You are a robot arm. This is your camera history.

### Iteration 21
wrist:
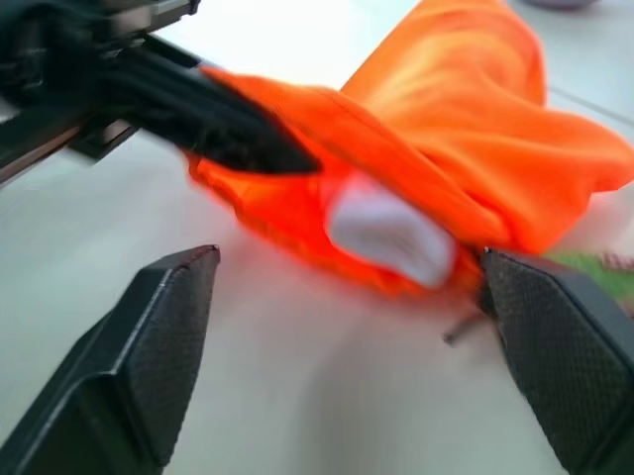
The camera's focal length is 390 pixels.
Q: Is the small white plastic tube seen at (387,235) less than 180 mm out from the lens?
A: Yes
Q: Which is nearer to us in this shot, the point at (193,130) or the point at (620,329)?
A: The point at (620,329)
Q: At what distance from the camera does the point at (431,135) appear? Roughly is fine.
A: Roughly 132 mm
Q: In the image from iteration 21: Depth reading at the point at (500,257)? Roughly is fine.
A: Roughly 91 mm

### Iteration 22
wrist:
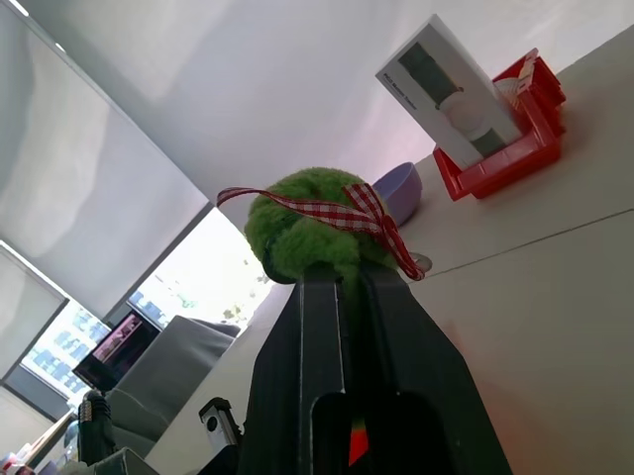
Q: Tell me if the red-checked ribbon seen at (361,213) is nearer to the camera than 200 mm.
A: Yes
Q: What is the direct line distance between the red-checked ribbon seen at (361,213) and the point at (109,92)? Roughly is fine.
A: Roughly 1441 mm
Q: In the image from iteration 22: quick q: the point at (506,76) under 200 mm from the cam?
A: No
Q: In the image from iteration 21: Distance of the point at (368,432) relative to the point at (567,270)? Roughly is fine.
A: Roughly 78 mm
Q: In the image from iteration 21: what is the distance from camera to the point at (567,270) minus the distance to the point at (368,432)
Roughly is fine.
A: Roughly -46 mm
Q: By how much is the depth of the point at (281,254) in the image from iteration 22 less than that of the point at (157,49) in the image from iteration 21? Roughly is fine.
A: 27 mm
